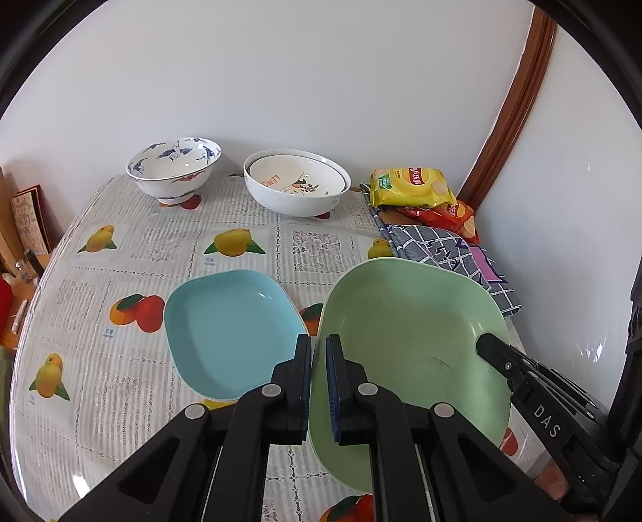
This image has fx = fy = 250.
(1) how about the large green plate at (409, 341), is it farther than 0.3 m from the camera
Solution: no
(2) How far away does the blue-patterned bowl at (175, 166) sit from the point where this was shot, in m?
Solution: 0.407
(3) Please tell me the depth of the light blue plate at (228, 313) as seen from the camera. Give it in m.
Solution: 0.270
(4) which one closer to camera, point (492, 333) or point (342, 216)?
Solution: point (492, 333)
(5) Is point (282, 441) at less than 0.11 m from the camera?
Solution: yes
